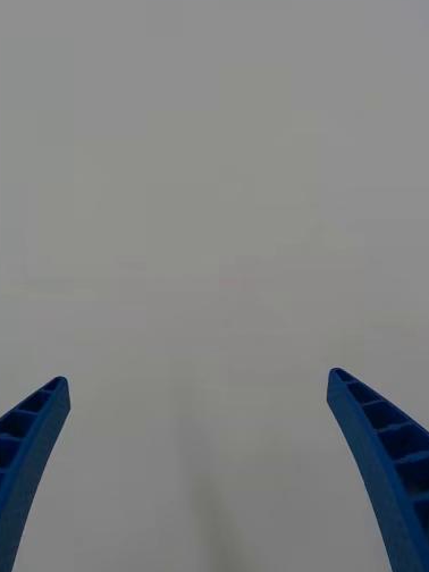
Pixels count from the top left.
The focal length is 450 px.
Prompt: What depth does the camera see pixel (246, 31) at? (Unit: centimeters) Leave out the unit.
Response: 32.9

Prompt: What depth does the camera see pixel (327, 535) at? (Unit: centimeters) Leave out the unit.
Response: 23.2

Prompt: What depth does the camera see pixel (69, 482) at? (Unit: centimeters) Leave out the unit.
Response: 25.1

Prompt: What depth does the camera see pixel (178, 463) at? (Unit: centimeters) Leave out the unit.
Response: 24.8

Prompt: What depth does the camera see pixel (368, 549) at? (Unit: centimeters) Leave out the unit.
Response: 22.9

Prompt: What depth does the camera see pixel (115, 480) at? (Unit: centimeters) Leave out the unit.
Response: 24.9

